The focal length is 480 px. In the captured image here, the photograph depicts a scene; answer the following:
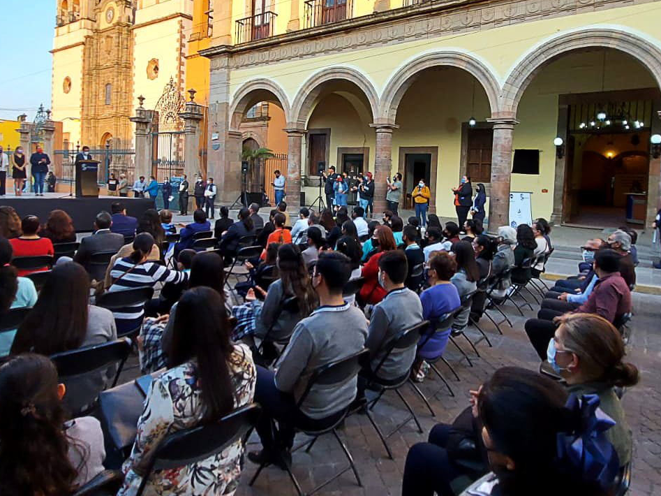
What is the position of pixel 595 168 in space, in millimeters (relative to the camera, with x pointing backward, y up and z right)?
(-17044, 2964, 9693)

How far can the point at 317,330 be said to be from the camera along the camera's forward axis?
9.10 feet

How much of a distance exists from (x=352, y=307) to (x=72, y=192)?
25382 mm

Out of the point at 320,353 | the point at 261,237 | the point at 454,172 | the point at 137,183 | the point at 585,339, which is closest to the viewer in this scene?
the point at 585,339

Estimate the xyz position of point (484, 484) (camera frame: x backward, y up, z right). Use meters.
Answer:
(-1.31, -0.60, 0.40)

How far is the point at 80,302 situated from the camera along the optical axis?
9.01ft

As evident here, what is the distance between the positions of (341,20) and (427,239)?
387 inches

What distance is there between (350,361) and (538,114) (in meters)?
12.8

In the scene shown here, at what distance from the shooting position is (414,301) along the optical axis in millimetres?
3480

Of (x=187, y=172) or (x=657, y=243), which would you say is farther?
(x=187, y=172)

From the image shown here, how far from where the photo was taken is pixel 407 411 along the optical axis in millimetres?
3929

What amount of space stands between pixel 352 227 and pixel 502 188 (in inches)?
248

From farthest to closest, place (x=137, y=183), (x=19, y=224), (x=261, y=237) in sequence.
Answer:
(x=137, y=183) → (x=261, y=237) → (x=19, y=224)

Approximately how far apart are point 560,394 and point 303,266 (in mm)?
2433

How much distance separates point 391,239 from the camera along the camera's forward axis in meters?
4.73

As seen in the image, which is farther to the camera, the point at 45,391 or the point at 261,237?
the point at 261,237

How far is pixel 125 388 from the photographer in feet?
7.72

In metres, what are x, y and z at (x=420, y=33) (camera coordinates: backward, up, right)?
(-12.20, 5.83, 2.43)

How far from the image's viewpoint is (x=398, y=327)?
338 centimetres

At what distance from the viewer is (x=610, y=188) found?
16.7m

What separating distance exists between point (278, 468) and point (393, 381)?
92 centimetres

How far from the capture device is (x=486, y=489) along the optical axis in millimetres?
1285

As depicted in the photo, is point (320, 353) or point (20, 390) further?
point (320, 353)
